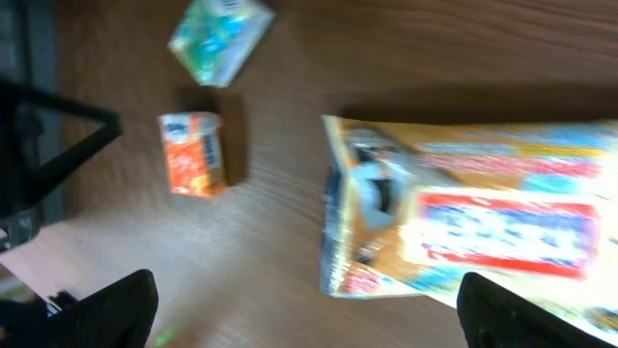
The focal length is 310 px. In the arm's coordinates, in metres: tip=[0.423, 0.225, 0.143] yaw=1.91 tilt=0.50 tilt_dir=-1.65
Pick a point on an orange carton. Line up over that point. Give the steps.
Orange carton: pixel (191, 129)
Spot straight below the gripper: (392, 187)
Offset right in the image ~ -0.168 m
Offset up in the image ~ 0.029 m
Image right, in the arm's axes = (cos(yaw), sin(yaw)) = (cos(1.91), sin(1.91)) = (-0.333, 0.943)
Image up, in the arm's axes = (-sin(yaw), cos(yaw)) = (-0.943, -0.333)
Move = offset right * image right + offset up * image up = -0.168 * (-0.333, 0.943) + 0.029 * (-0.943, -0.333) = (0.029, -0.168) m
Goal = tip + move = (0.423, 0.225) + (0.029, -0.168) = (0.452, 0.057) m
Length of the move = sqrt(0.029**2 + (-0.168)**2) = 0.170 m
Lined up to begin with (within 0.02 m)? 0.170 >= 0.02, so no
